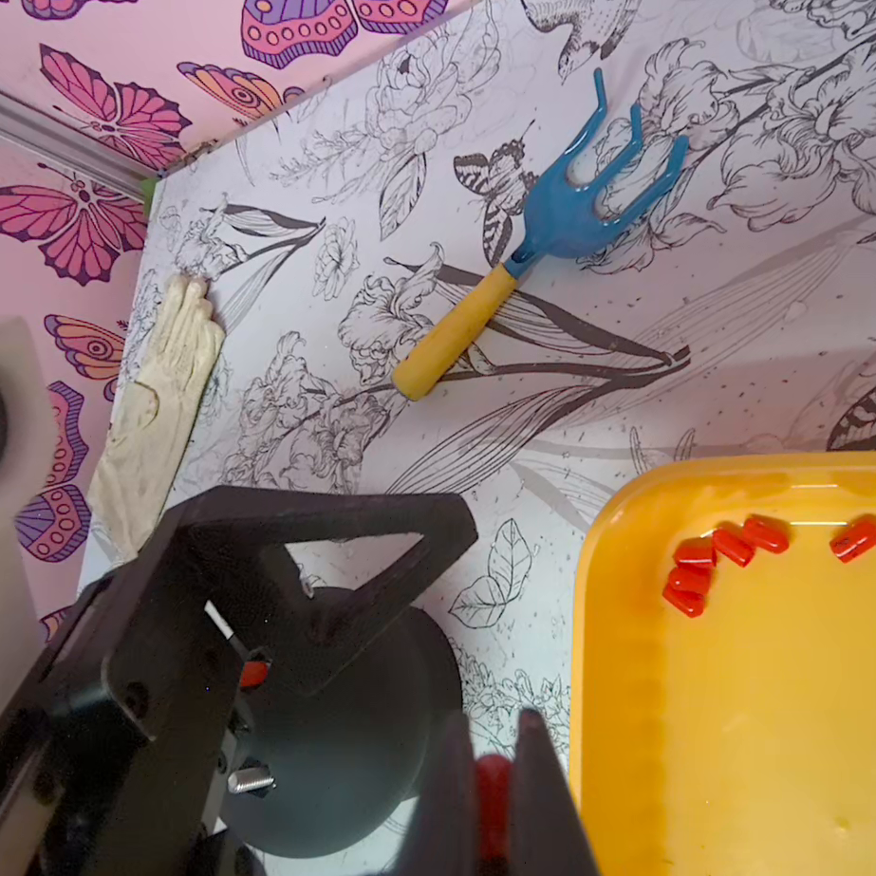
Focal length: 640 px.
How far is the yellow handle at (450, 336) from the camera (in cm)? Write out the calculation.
Physical size: about 9.8 cm
Opposite edges: (401, 393), (507, 272)
Size in the image = sqrt((507 - 401)^2 + (393 - 272)^2) = 161 px
Depth = focal length * physical size / size in the image = 640 * 9.8 / 161 = 39.0 cm
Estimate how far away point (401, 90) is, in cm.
51.5
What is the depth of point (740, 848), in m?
0.262
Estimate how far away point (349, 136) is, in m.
0.546
